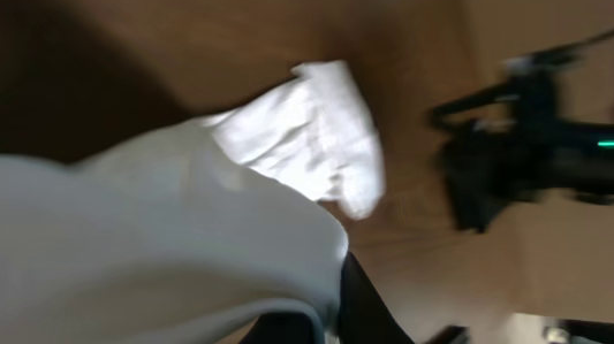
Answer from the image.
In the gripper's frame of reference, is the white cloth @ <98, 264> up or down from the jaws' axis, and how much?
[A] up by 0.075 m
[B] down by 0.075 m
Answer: [B] down by 0.075 m
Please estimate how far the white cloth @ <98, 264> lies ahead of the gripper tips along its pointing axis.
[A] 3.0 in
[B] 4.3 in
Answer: [A] 3.0 in
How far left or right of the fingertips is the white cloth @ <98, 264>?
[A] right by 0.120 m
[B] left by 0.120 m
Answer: [B] left by 0.120 m
